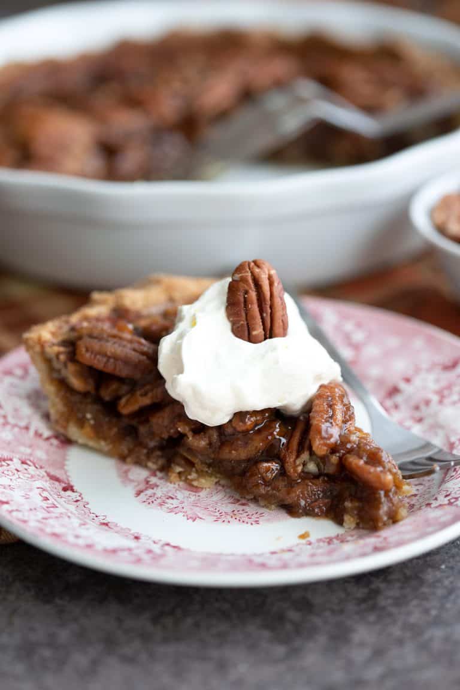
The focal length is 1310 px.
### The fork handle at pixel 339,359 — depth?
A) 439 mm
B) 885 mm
A)

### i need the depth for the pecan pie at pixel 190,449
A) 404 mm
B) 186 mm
A)

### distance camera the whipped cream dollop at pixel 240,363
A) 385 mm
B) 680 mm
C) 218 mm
A)

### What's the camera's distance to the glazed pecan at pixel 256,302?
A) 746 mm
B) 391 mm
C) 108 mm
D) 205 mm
B)

